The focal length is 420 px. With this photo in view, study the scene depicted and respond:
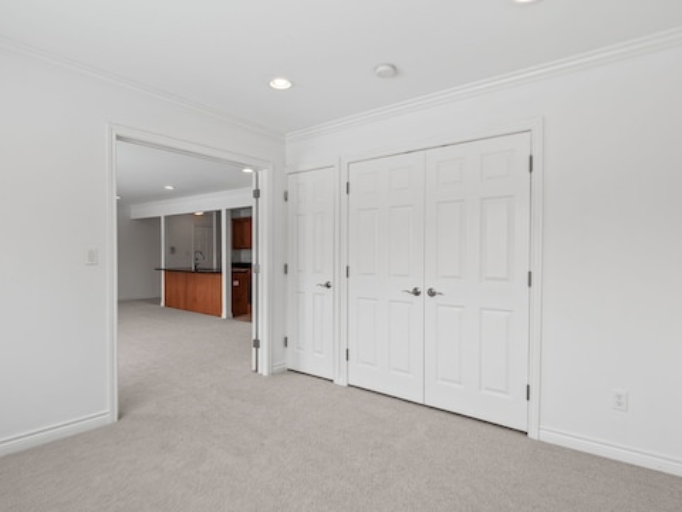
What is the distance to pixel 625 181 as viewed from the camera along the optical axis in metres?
2.65

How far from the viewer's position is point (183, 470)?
2335 millimetres

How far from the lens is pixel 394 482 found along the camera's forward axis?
230 cm

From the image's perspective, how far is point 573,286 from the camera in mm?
2820

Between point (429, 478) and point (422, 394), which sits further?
point (422, 394)

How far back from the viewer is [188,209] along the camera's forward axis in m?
8.97

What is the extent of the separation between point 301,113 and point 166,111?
3.67 ft

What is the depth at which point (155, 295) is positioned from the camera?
36.9ft

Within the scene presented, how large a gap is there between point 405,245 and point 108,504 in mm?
2622

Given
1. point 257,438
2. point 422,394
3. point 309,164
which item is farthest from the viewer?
point 309,164

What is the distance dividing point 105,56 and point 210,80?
26.8 inches

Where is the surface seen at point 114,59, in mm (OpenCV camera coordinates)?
(-1453, -1258, 2578)

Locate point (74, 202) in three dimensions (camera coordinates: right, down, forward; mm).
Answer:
(-1783, -356, 2671)

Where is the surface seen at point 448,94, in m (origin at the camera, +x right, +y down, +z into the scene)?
(0.79, -1.20, 3.23)

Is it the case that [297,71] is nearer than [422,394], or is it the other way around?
[297,71]

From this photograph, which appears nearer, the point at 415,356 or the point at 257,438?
the point at 257,438

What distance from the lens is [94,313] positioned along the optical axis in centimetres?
278

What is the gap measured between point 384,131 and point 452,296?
150 cm

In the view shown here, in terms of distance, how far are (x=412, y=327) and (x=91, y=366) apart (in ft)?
7.95

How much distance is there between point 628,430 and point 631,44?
7.38 feet

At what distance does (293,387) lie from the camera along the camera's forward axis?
12.5 ft

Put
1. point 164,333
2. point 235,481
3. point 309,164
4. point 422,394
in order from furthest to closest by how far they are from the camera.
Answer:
point 164,333 > point 309,164 > point 422,394 > point 235,481

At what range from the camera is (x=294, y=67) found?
110 inches
